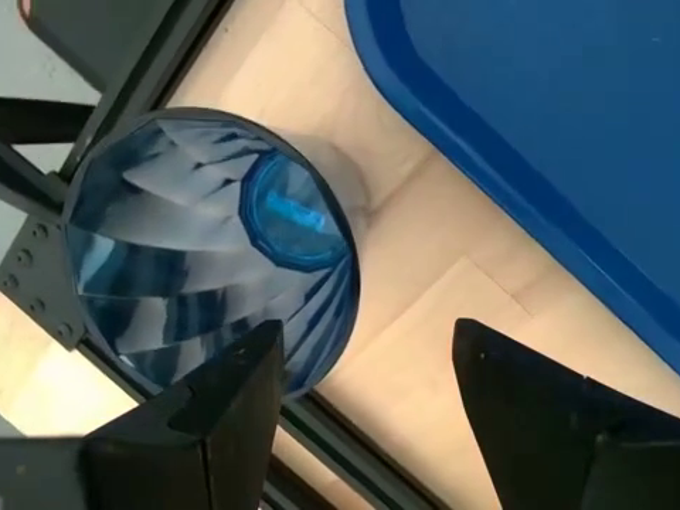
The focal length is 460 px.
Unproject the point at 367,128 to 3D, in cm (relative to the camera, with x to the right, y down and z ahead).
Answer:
(1.3, -5.9, 21.5)

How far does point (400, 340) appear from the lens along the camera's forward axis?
24.1 cm

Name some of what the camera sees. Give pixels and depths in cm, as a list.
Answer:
- cup [208, 248]: 20.6 cm

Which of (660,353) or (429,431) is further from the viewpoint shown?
(429,431)

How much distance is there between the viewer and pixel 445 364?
0.240 metres

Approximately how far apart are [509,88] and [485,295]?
95mm

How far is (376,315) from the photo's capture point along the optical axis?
0.787 ft

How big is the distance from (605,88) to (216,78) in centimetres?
17.5

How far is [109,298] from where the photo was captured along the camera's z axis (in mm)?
155

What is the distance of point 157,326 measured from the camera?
0.169m

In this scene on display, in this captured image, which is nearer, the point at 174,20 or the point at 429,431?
the point at 174,20

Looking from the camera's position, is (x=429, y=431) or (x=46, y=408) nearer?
(x=429, y=431)

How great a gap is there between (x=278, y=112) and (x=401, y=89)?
6.4 centimetres

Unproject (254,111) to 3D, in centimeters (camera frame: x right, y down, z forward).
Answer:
(-4.2, -7.0, 22.4)

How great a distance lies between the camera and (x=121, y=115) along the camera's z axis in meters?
0.228

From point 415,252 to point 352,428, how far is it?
0.368 ft

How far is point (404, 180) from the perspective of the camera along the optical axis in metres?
0.218

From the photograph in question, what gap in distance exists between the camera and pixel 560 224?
7.74 inches
